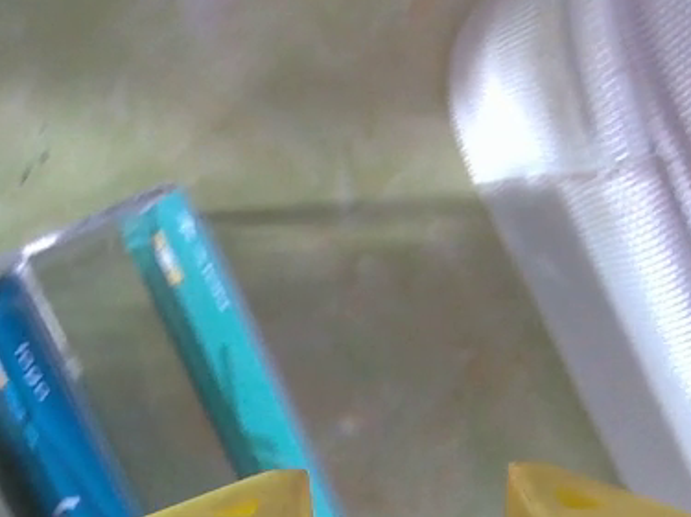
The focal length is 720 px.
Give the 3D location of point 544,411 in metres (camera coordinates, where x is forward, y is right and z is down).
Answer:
(0.214, 0.060, 0.046)

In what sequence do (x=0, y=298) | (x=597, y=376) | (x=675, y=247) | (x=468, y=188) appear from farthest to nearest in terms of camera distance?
1. (x=468, y=188)
2. (x=597, y=376)
3. (x=0, y=298)
4. (x=675, y=247)

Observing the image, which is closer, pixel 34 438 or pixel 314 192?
pixel 34 438

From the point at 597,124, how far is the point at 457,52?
0.264ft

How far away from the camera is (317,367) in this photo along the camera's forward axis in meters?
0.207

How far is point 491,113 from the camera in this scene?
0.166 m

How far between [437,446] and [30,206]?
13.2cm

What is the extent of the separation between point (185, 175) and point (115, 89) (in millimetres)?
30

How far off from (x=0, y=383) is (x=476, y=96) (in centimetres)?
12.6

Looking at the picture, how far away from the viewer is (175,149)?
198 mm

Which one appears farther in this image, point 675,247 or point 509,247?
point 509,247

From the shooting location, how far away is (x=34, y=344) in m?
0.146

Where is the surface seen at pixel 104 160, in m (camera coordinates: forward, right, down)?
(0.197, -0.065, -0.027)

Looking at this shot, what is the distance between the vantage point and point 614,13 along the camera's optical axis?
4.56 inches

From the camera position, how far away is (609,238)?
0.133 meters

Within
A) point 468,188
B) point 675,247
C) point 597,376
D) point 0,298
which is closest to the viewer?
point 675,247

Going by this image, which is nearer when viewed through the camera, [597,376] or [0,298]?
[0,298]

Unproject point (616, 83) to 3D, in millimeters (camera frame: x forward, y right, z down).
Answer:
(118, 46, -30)

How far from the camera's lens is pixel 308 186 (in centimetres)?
20.2

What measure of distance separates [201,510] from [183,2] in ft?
0.501

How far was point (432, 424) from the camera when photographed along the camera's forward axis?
0.211 meters

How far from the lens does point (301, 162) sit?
202 mm

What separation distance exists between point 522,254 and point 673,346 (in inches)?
2.67
